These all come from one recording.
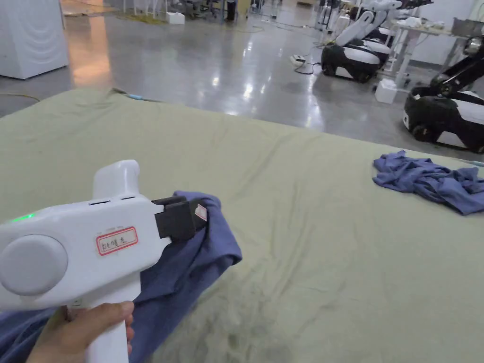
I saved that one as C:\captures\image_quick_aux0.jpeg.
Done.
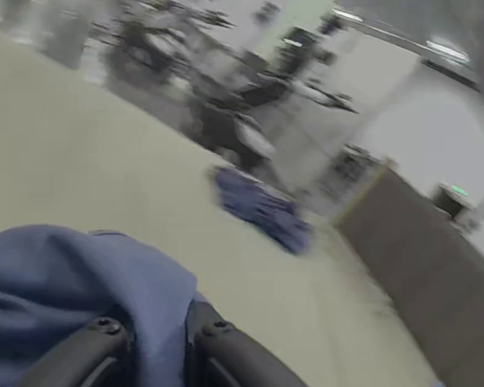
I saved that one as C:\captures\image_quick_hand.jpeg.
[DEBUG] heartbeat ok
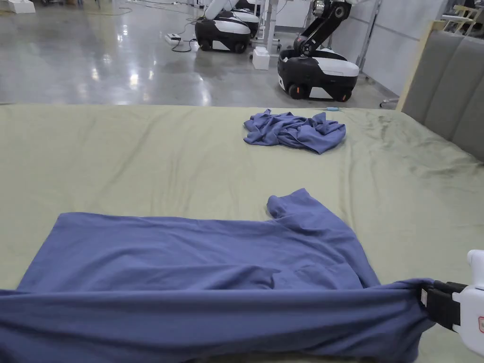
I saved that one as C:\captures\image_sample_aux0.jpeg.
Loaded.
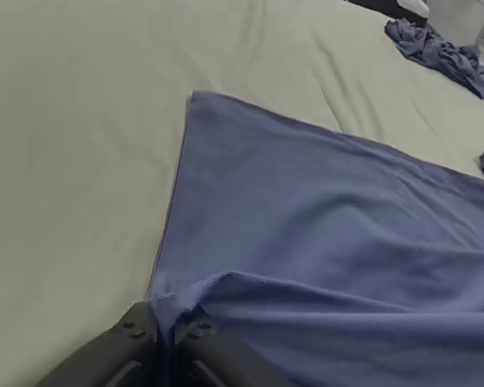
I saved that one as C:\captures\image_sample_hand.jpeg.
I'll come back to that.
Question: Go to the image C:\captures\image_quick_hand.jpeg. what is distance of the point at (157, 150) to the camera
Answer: It's roughly 77.7cm from the lens.

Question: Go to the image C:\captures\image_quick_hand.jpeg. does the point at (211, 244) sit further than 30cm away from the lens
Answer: yes

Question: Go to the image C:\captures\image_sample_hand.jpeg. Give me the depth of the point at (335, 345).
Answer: That's 20.8cm.

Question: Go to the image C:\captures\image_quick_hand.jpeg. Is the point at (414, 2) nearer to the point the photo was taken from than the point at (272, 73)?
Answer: no

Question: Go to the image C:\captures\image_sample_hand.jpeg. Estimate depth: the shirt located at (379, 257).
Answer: Close to 28.4cm.

